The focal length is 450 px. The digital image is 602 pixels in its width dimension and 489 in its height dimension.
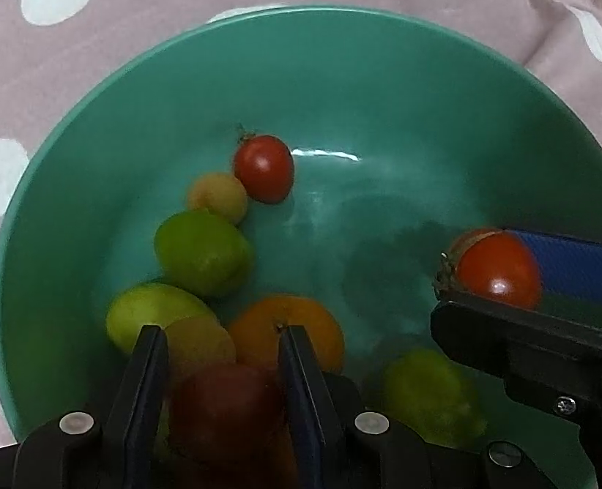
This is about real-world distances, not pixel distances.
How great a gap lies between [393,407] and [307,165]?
12.0 centimetres

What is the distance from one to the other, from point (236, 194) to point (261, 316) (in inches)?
2.53

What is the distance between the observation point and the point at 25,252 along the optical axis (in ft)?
0.407

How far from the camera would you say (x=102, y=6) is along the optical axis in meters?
0.301

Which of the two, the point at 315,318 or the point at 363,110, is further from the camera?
the point at 363,110

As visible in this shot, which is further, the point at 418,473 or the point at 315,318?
the point at 315,318

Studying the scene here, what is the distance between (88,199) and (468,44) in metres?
0.160

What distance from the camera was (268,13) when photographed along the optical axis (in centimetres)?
16.7

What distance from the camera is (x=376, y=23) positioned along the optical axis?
17.0cm

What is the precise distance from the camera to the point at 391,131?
0.206 meters

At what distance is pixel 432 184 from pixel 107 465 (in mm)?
184

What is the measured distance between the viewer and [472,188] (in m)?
0.199

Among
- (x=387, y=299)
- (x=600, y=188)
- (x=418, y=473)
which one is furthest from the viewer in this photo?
(x=387, y=299)

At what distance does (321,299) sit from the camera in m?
0.191

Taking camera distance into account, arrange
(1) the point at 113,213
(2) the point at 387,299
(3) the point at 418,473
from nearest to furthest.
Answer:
1. (3) the point at 418,473
2. (1) the point at 113,213
3. (2) the point at 387,299

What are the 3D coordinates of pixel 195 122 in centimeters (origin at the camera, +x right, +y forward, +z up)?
(-4.5, 18.7, 5.3)

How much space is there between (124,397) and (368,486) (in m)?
0.051

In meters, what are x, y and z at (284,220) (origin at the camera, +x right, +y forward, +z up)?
(-0.008, 0.208, 0.011)

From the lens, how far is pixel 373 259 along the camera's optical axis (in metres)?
0.201

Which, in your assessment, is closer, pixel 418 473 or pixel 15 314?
pixel 418 473

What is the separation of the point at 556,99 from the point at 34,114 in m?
0.290

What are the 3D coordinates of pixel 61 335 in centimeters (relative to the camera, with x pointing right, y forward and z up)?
(-7.8, 13.2, -3.1)

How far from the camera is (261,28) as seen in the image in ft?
0.559
